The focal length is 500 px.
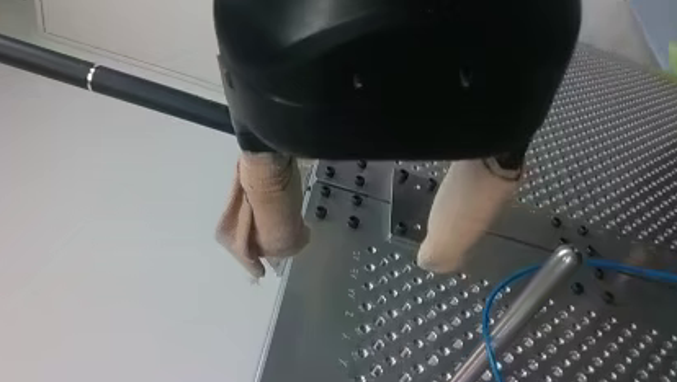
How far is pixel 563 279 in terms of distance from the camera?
0.723 ft

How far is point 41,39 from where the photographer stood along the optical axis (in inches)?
67.01

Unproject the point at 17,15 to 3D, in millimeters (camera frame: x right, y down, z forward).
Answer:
(-1138, -622, 1782)

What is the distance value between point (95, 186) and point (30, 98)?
413 mm

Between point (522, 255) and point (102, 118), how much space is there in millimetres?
1284

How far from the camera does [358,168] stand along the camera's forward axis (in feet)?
1.63

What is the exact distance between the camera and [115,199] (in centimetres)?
117.2

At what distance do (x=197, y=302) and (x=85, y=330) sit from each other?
0.20m

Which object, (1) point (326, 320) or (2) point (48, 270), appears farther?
(2) point (48, 270)

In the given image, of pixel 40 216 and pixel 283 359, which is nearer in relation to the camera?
pixel 283 359

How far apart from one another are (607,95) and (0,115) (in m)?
1.41

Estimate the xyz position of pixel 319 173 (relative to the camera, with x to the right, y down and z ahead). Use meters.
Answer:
(-0.018, -0.016, 0.476)

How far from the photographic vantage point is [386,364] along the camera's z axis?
33.2 centimetres

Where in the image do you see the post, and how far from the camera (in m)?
(520, 309), 0.240 m

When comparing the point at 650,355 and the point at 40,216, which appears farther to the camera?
the point at 40,216

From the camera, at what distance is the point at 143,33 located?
1683 mm

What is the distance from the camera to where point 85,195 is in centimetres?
116.1

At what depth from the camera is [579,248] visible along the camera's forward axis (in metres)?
0.50
